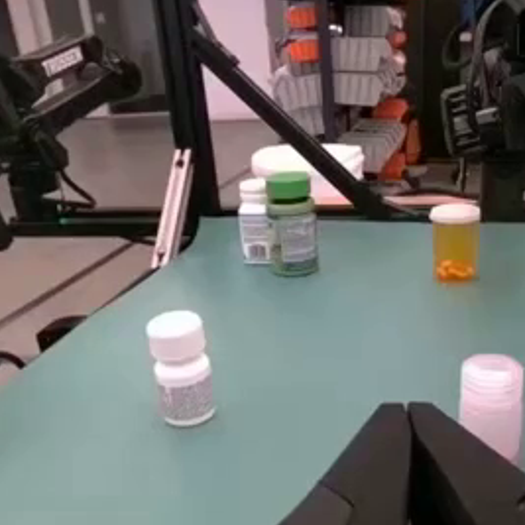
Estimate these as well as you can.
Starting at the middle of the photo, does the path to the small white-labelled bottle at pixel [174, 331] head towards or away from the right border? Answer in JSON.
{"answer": "away from"}

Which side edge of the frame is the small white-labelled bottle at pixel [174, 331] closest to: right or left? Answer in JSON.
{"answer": "left"}

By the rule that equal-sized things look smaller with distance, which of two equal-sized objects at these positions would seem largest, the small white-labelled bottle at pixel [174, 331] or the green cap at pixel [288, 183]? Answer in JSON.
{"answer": "the small white-labelled bottle"}

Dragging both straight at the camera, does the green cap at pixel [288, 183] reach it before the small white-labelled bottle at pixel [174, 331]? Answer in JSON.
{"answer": "no"}

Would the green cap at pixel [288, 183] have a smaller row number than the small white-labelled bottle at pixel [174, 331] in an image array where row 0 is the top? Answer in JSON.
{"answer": "yes"}

